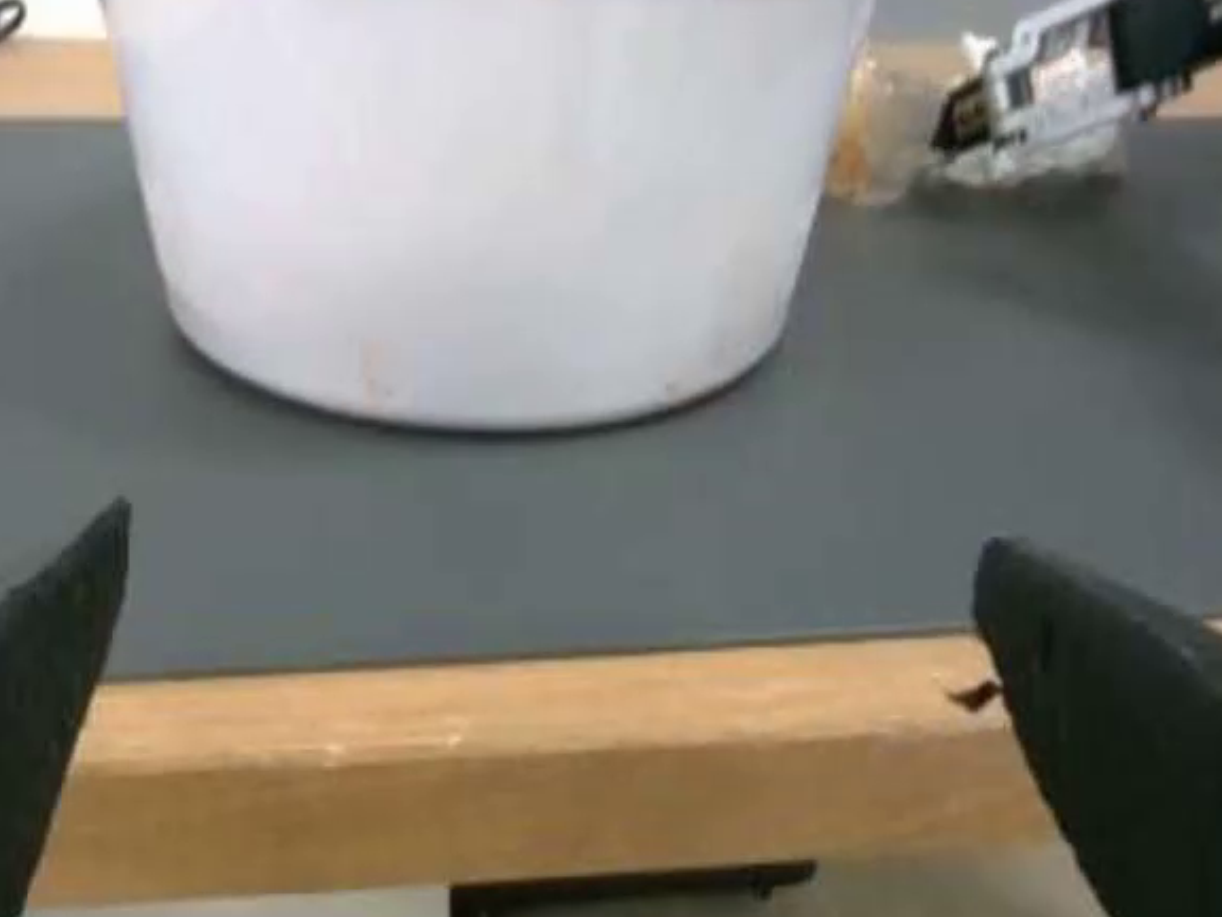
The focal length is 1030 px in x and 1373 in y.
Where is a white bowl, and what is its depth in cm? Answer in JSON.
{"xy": [486, 122], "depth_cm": 21.4}
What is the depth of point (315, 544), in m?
0.218
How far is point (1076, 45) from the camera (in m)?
0.410
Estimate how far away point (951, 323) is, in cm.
32.1
